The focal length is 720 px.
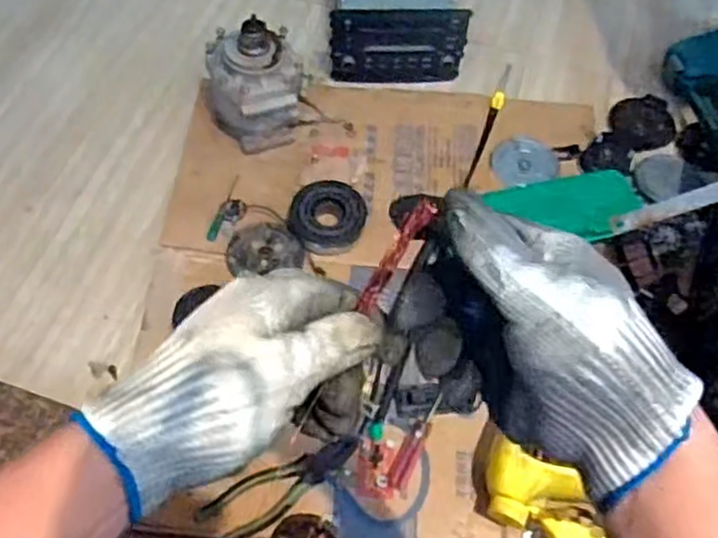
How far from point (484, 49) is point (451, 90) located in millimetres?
143

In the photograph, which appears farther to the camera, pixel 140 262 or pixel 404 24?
pixel 404 24

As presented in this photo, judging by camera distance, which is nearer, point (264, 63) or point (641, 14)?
point (264, 63)

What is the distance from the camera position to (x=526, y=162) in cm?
109.3

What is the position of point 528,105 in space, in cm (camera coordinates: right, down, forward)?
(26.9, -26.0, 115.8)

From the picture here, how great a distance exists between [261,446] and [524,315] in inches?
4.83

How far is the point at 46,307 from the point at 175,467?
0.733 meters

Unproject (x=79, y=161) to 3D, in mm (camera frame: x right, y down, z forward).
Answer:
(-433, -166, 1103)

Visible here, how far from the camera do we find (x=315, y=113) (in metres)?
1.137

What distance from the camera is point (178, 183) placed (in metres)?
1.043

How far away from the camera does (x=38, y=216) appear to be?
40.56 inches

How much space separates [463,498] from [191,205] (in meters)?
0.538

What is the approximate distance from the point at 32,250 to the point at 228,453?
31.23 inches

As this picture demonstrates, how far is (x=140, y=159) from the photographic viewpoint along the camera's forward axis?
110.5 centimetres

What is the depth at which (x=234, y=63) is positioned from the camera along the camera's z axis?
100.7 cm

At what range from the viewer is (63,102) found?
1180 millimetres

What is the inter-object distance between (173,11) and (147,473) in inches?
45.23

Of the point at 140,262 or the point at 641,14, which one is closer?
the point at 140,262

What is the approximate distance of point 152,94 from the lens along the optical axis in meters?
1.184

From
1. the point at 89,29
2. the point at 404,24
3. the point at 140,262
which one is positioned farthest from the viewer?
the point at 89,29

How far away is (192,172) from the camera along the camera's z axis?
105.0 cm

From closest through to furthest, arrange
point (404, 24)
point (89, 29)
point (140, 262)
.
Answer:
point (140, 262) < point (404, 24) < point (89, 29)

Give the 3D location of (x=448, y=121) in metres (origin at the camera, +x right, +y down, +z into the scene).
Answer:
(0.139, -0.232, 1.139)
